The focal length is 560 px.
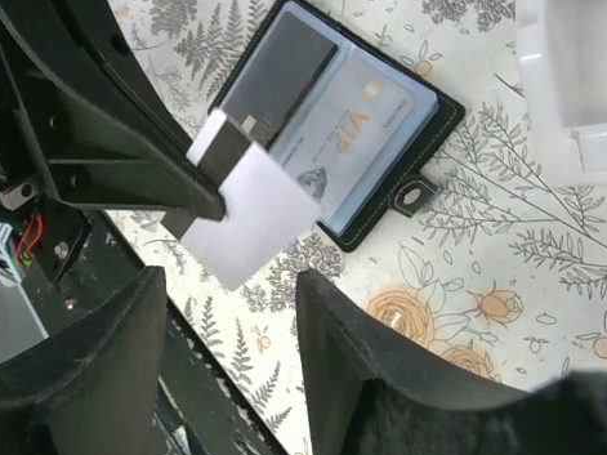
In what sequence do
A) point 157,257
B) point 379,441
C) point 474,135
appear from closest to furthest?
point 379,441
point 474,135
point 157,257

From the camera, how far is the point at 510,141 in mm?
297

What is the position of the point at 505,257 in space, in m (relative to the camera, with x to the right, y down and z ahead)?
(0.100, 0.015, 0.293)

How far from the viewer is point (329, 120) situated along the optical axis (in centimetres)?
34.3

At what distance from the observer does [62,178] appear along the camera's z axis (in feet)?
0.769

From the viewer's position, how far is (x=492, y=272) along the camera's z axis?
296mm

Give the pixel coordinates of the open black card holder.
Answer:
(365, 121)

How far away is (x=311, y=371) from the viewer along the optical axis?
0.388ft

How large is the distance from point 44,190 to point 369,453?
0.755ft

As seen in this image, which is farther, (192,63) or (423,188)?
(192,63)

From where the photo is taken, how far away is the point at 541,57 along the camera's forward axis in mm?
218

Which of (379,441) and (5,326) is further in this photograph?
(5,326)

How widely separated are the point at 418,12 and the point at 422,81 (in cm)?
4.6

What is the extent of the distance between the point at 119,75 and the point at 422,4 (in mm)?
197

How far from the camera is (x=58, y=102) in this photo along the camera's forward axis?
0.220m

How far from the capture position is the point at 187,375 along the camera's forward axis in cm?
39.5

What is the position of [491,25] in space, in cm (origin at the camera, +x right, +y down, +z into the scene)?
(9.9, -10.8, 30.8)

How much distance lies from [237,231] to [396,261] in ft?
0.422
